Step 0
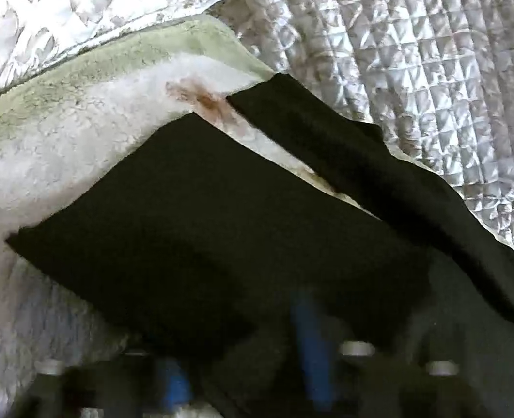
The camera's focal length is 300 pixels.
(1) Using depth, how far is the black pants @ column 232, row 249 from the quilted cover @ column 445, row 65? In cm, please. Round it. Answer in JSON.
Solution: {"estimate_cm": 40}
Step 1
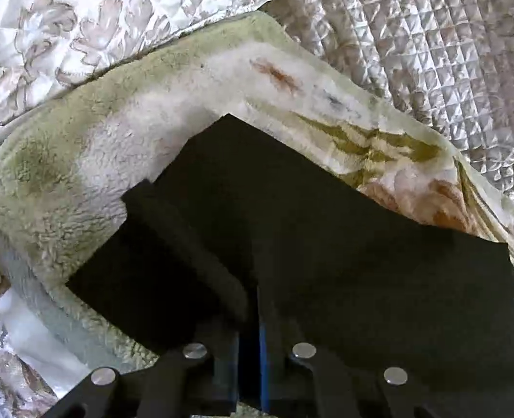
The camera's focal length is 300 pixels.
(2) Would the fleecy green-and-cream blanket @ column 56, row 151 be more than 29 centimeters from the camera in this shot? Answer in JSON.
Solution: {"estimate": false}
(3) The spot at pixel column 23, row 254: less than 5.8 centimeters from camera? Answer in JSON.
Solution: {"estimate": false}
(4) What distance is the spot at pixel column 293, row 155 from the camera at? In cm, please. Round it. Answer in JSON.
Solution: {"estimate_cm": 20}
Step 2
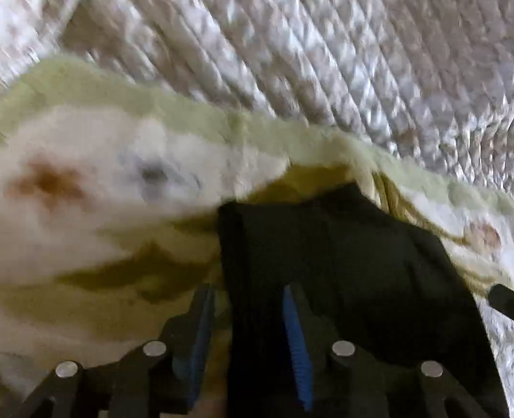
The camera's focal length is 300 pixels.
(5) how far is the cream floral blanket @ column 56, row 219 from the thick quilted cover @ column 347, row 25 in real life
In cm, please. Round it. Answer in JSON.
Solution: {"estimate_cm": 36}
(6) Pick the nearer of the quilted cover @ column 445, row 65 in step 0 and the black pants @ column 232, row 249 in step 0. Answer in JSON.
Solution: {"estimate": "black pants"}
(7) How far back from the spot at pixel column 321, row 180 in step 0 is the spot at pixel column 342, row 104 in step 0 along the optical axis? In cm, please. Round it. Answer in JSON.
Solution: {"estimate_cm": 14}
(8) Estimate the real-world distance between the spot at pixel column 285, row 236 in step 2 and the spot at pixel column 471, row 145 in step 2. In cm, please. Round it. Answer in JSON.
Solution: {"estimate_cm": 44}
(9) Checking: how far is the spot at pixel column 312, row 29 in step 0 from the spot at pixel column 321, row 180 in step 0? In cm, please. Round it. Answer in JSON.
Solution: {"estimate_cm": 23}
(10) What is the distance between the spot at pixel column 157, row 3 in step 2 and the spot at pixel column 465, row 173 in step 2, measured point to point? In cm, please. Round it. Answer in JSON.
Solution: {"estimate_cm": 53}
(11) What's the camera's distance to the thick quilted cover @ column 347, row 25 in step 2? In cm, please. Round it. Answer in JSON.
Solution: {"estimate_cm": 30}
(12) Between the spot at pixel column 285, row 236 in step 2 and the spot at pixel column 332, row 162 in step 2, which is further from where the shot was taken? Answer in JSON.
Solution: {"estimate": "spot at pixel column 332, row 162 in step 2"}
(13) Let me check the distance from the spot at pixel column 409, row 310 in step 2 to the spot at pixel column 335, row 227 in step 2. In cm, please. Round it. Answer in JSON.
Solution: {"estimate_cm": 7}
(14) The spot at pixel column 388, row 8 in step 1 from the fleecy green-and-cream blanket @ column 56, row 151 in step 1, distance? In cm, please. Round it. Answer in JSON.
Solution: {"estimate_cm": 50}
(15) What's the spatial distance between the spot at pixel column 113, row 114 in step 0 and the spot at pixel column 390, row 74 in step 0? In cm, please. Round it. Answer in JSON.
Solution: {"estimate_cm": 34}
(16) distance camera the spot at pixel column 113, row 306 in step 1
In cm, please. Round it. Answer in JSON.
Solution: {"estimate_cm": 11}
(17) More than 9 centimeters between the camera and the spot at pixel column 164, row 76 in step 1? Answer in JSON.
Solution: {"estimate": true}
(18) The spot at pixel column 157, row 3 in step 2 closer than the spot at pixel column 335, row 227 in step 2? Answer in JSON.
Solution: {"estimate": false}
